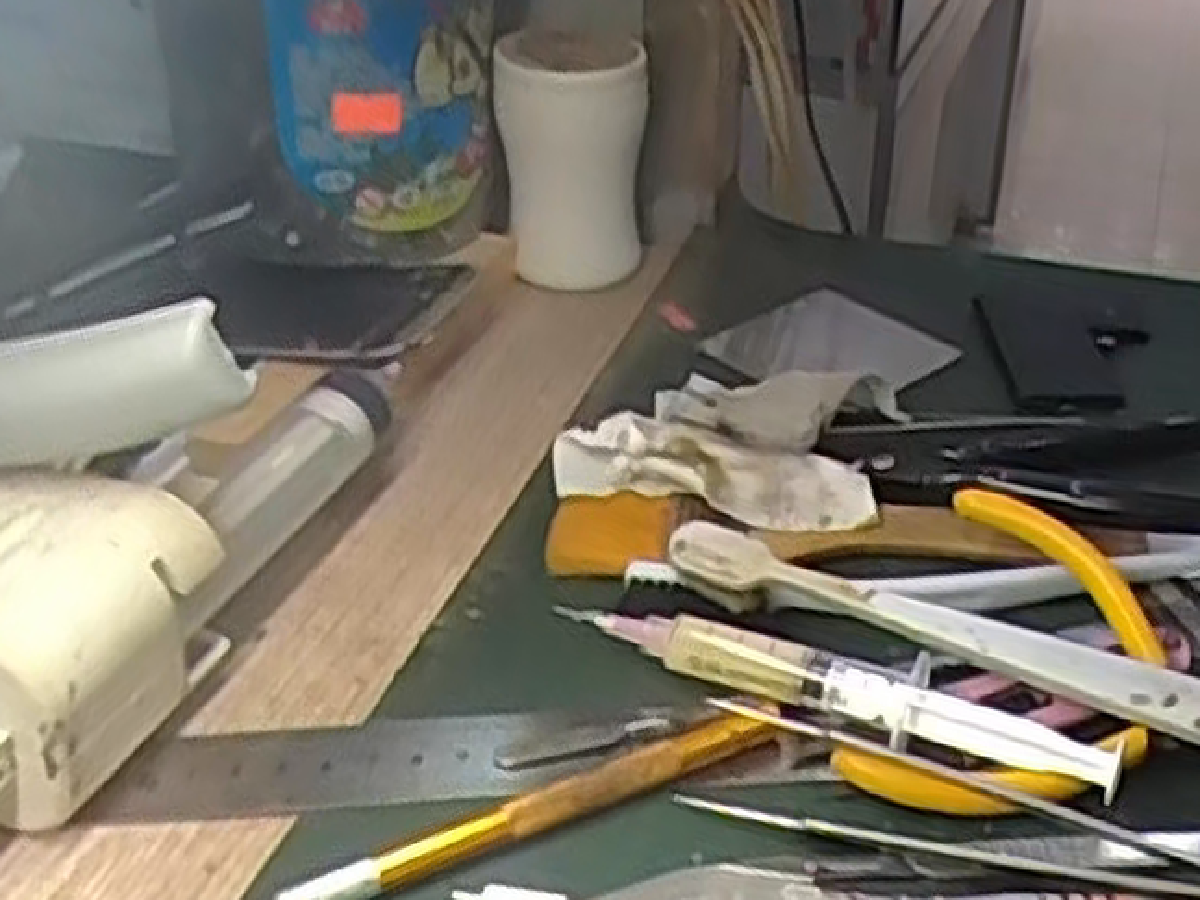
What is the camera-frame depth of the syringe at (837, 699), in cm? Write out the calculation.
Opposite edges: (556, 606), (1121, 778)
Physical span across the line of sight ≈ 14.0 cm
Span in the image = √((1121 - 556)² + (778 - 606)²) = 591 px
Focal length ≈ 1450 px
Distance from the camera = focal length × physical span / span in the image = 1450 × 14.0 / 591 = 34.3 cm
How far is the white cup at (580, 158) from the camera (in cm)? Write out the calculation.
Opposite edges: (570, 30), (570, 292)
Physical span across the line of sight ≈ 9.7 cm
Span in the image = 292 - 30 = 262 px
Distance from the camera = focal length × physical span / span in the image = 1450 × 9.7 / 262 = 53.7 cm
